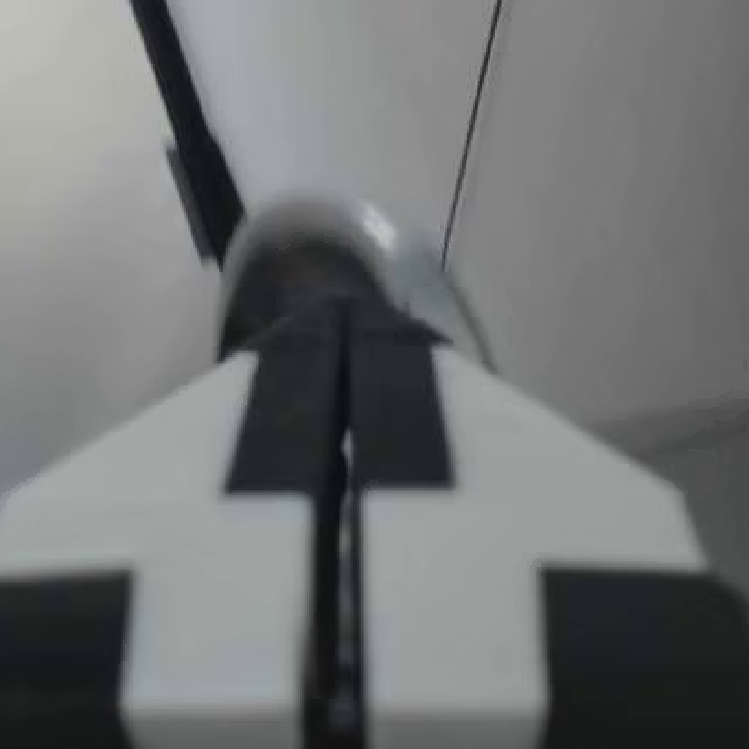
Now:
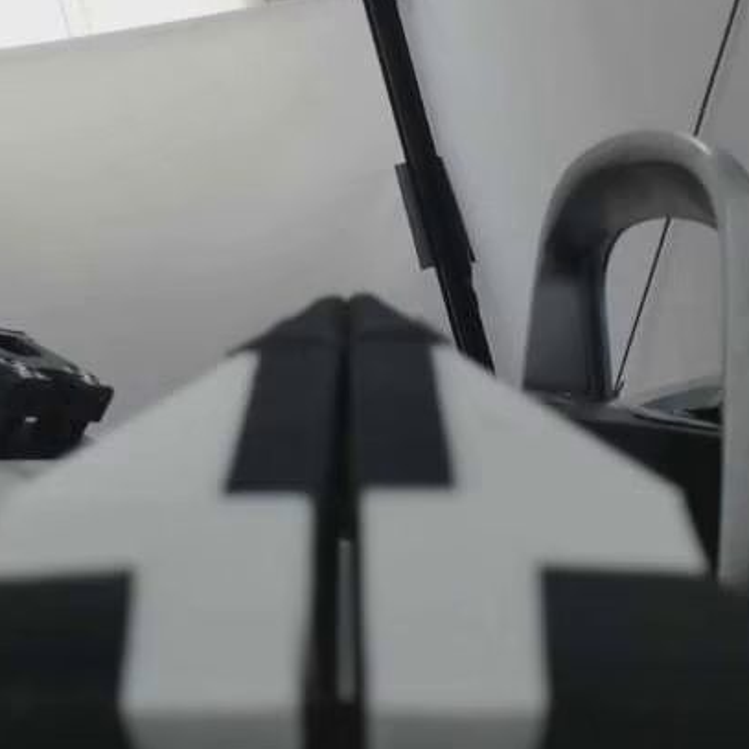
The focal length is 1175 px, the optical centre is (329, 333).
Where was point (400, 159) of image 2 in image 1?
[169, 137]
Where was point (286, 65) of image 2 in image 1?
[31, 30]
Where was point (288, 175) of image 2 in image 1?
[41, 159]
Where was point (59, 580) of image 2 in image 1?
on the gripper
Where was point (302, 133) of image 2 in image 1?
[55, 109]
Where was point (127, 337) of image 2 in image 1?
out of view
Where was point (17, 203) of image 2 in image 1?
out of view
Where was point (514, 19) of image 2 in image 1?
out of view
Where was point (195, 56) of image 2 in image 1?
out of view
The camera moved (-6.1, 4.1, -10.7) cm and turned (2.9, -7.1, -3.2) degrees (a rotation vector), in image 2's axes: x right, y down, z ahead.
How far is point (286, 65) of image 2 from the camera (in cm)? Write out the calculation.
Match in image 1: (31, 30)
Lens distortion: small
Without the rotation = (31, 30) rotated by (-2.9, 7.1, 3.2) degrees = (200, 87)
Disparity in x = 200 - 286 = -86 px
Pixels from centre = 200 - 329 = -129 px
Depth = (focal length × move right - pixels from centre × move ahead) / disparity = (1175 × (-6.1) - (-129) × (-10.7)) / (-86) = (-7167.5 - 1380.3) / (-86) = -8547.8 / (-86) = 99.4 cm
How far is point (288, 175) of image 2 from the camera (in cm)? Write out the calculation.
Match in image 1: (41, 159)
Lens distortion: small
Without the rotation = (41, 159) rotated by (-2.9, 7.1, 3.2) degrees = (201, 211)
Disparity in x = 201 - 288 = -87 px
Pixels from centre = 201 - 329 = -128 px
Depth = (focal length × move right - pixels from centre × move ahead) / disparity = (1175 × (-6.1) - (-128) × (-10.7)) / (-87) = (-7167.5 - 1369.6) / (-87) = -8537.1 / (-87) = 98.1 cm
